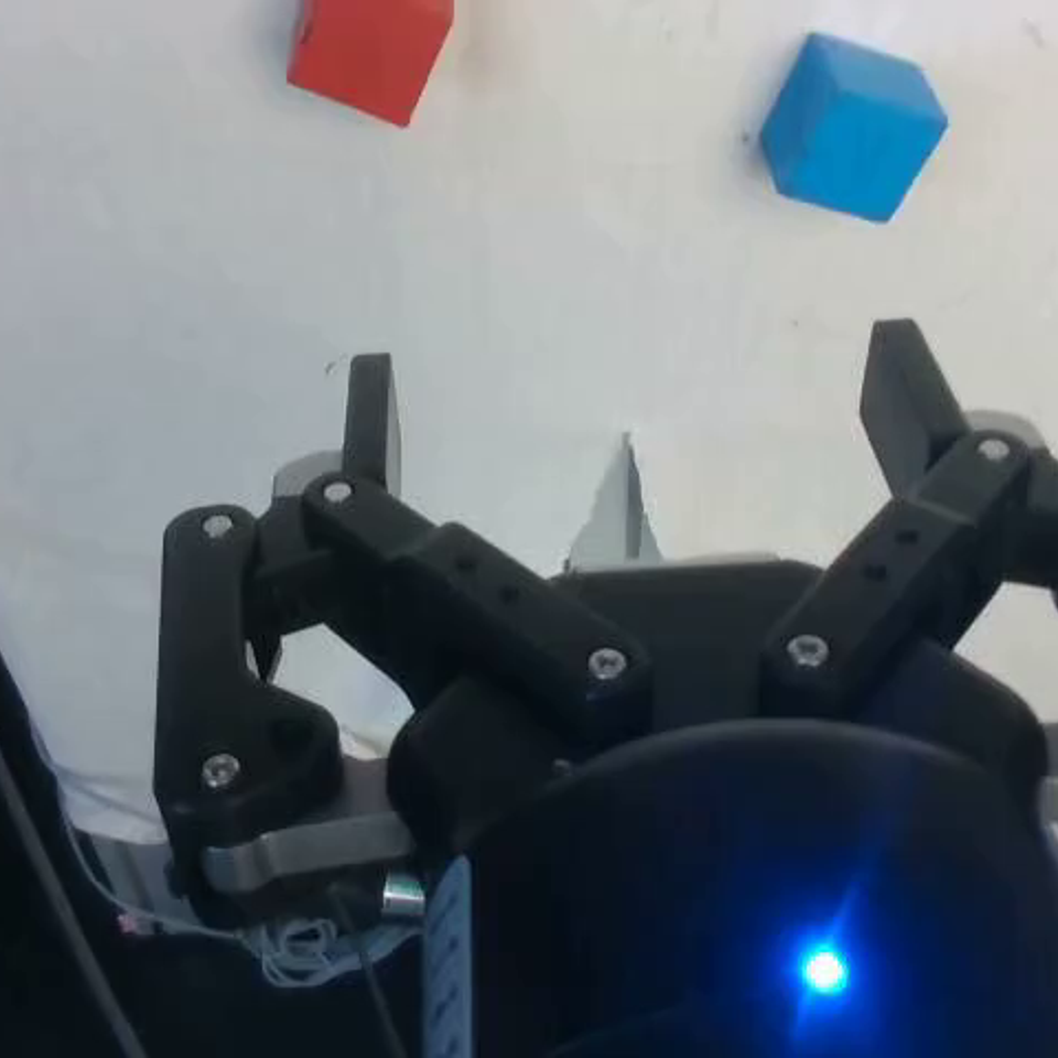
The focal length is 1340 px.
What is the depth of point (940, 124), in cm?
52.0
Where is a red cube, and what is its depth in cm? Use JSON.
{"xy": [373, 49], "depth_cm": 49.5}
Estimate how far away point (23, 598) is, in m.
0.785
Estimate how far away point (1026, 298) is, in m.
0.640
